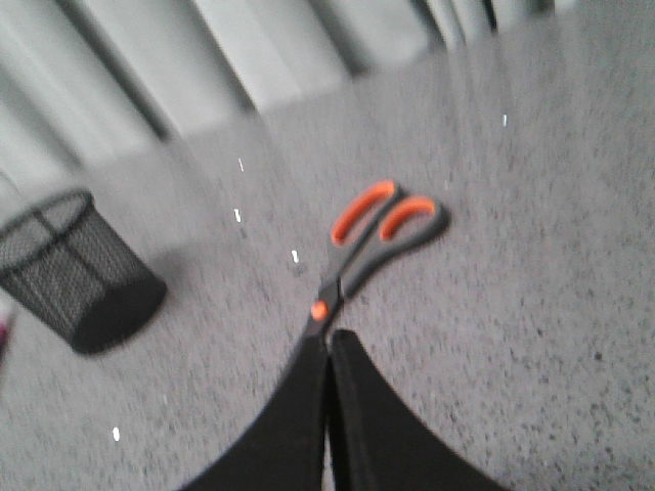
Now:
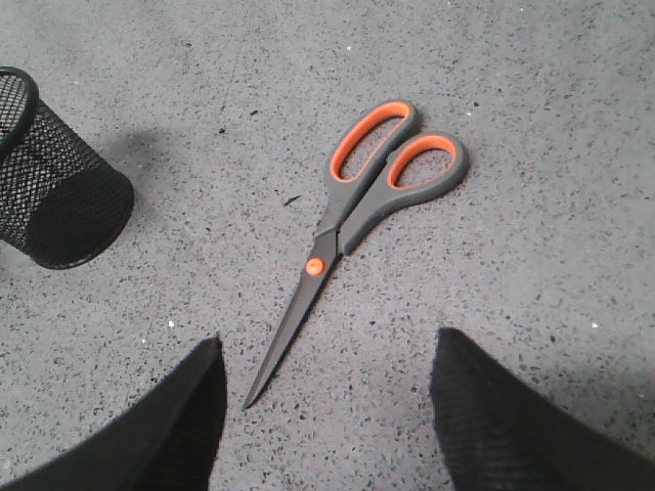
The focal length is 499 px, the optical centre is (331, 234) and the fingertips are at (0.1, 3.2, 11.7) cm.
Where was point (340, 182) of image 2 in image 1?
[339, 247]
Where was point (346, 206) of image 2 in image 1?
[345, 261]
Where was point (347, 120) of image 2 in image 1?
[346, 206]
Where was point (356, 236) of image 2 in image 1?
[354, 281]
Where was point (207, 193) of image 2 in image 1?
[228, 278]
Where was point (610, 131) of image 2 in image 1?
[566, 174]
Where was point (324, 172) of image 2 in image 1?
[327, 244]
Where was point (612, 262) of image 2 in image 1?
[584, 263]
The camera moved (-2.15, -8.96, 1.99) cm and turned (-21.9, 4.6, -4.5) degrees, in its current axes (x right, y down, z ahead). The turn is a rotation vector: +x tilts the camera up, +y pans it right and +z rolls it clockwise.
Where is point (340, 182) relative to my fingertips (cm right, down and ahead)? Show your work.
In image 1: (339, 247)
Lens distortion: small
With the camera's turn undone = (339, 247) rotated by (21.9, -4.6, 4.5) degrees = (304, 47)
Disparity in y = 47 - 182 = -135 px
Pixels from centre = 47 - 234 = -187 px
Depth = (focal length · move down - pixels from centre · move ahead) / disparity = (499 · (-8.96) - (-187) · 1.99) / (-135) = (-4471.04 - (-372.13)) / (-135) = -4098.91 / (-135) = 30.4 cm
Right of the camera = (x - centre x) · depth / focal length = (340 - 331) · 30.4 / 499 = 0.5 cm
Down from the camera = (y - centre y) · depth / focal length = (182 - 234) · 30.4 / 499 = -3.2 cm
Offset = (right, down, depth) - fingertips = (0.5, -3.2, 30.4) - (0.1, 3.2, 11.7) = (0.4, -6.4, 18.7) cm
Is that point where the fingertips would close? no
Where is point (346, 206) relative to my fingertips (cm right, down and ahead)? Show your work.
In image 1: (345, 261)
Lens distortion: small
With the camera's turn undone = (345, 261) rotated by (21.9, -4.6, 4.5) degrees = (310, 64)
Disparity in y = 64 - 206 = -142 px
Pixels from centre = 64 - 234 = -170 px
Depth = (focal length · move down - pixels from centre · move ahead) / disparity = (499 · (-8.96) - (-170) · 1.99) / (-142) = (-4471.04 - (-338.3)) / (-142) = -4132.74 / (-142) = 29.1 cm
Right of the camera = (x - centre x) · depth / focal length = (346 - 331) · 29.1 / 499 = 0.9 cm
Down from the camera = (y - centre y) · depth / focal length = (206 - 234) · 29.1 / 499 = -1.6 cm
Offset = (right, down, depth) - fingertips = (0.9, -1.6, 29.1) - (0.1, 3.2, 11.7) = (0.8, -4.8, 17.4) cm
Is that point where the fingertips would close? no
